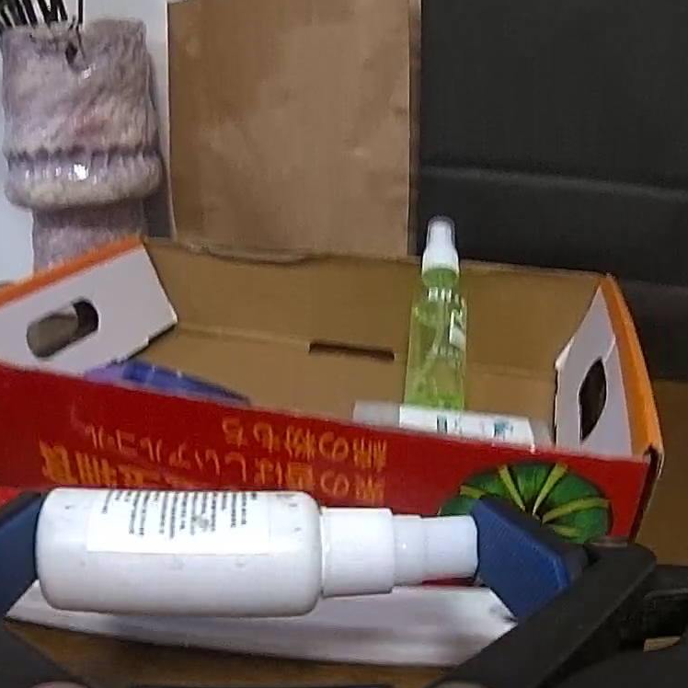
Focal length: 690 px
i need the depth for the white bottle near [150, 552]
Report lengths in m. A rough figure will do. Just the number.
0.12
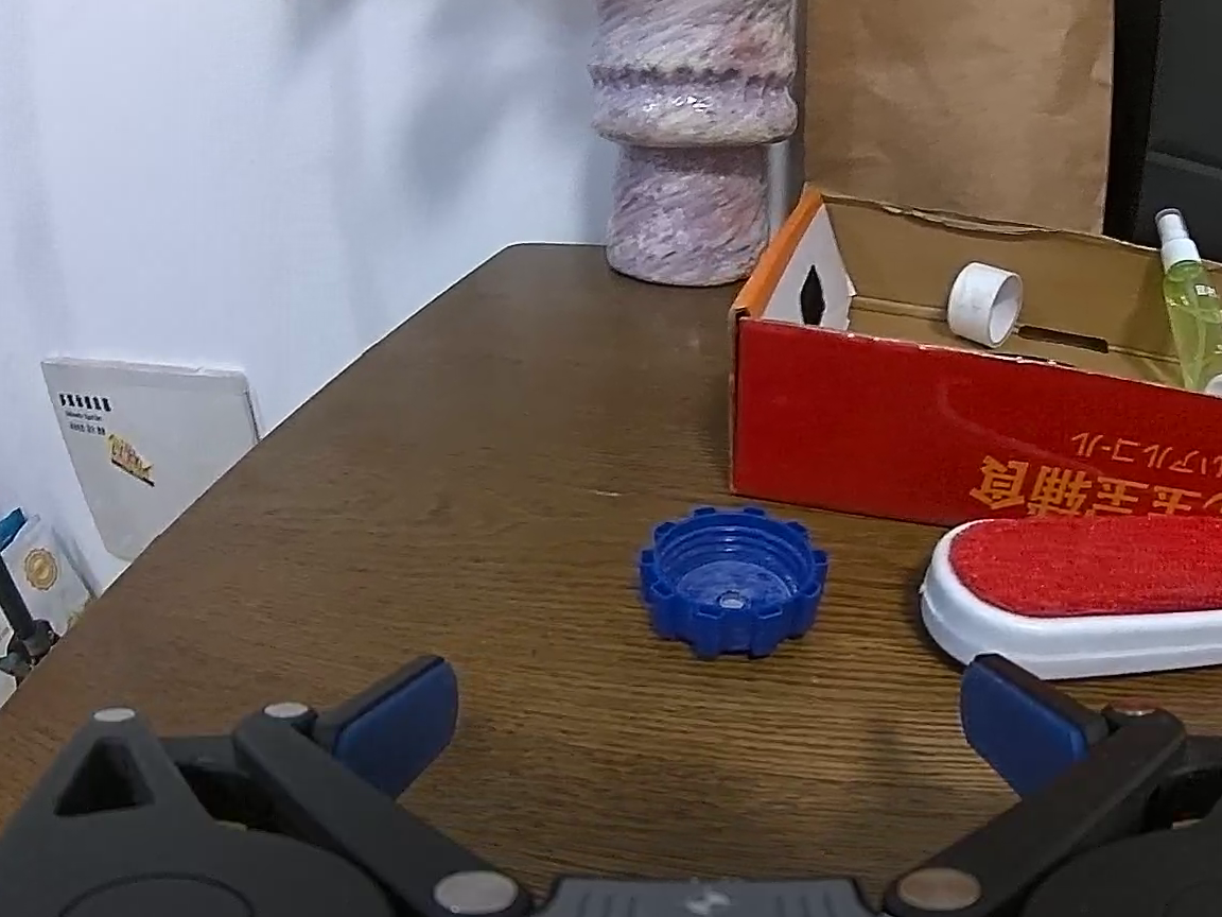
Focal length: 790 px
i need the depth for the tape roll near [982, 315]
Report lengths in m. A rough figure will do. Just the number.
0.41
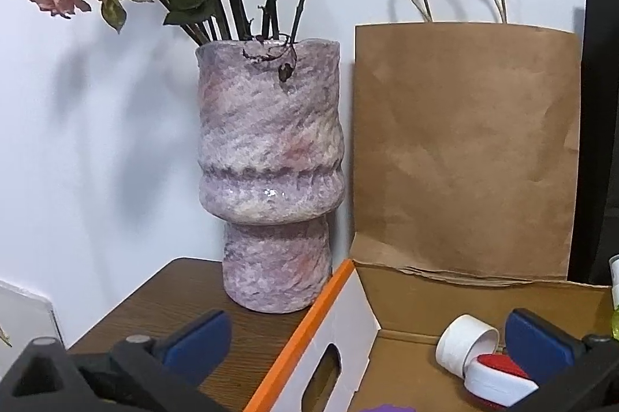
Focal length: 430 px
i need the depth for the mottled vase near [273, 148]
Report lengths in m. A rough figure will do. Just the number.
0.32
